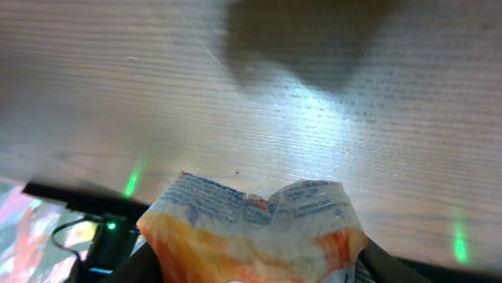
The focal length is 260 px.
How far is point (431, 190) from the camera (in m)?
0.147
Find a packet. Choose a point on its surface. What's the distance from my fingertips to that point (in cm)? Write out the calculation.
Where the fingertips would meet: at (248, 234), depth: about 9.5 cm
Packet: at (227, 237), depth: about 7.1 cm
Forward = object depth - fingertip depth = 7.1 - 9.5 = -2.4 cm
Right of the fingertips: about -0.6 cm
Down from the fingertips: about -0.8 cm
Distance = sqrt(forward^2 + right^2 + down^2) = sqrt((-2.4)^2 + (-0.6)^2 + (-0.8)^2) = 2.6 cm
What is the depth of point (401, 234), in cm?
23.8
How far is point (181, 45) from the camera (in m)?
0.092
